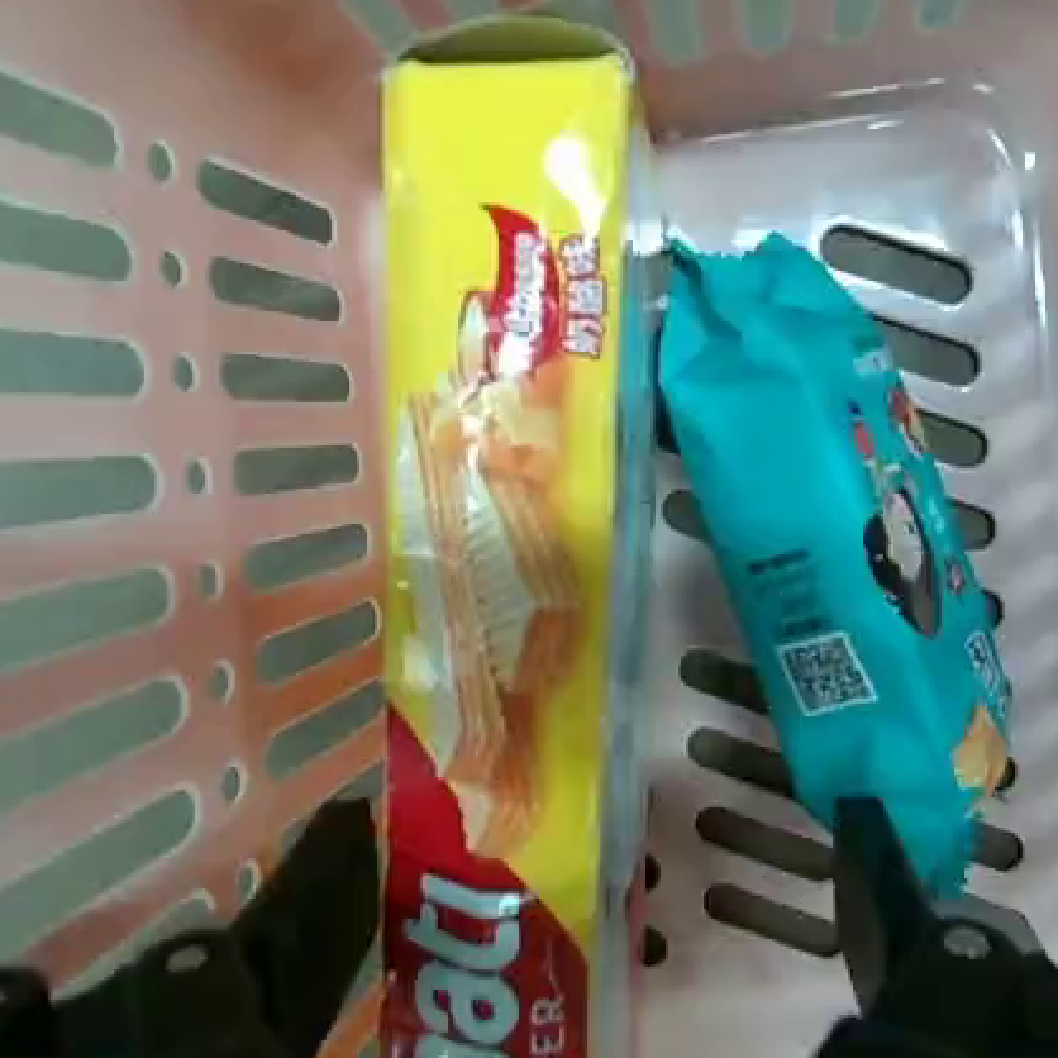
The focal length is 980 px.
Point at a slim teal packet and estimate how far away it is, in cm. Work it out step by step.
Location: (823, 553)
Edge pixels: (738, 251), (962, 888)
Apparent size = √((962 - 738)² + (888 - 251)²) = 675 px
Physical size ≈ 12.5 cm
Distance from the camera = focal length × physical size / apparent size = 980 × 12.5 / 675 = 18.1 cm
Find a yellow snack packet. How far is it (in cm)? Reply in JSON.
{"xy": [512, 527], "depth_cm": 12.7}
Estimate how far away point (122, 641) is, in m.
0.14
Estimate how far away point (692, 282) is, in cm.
17.7
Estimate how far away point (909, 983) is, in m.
0.09
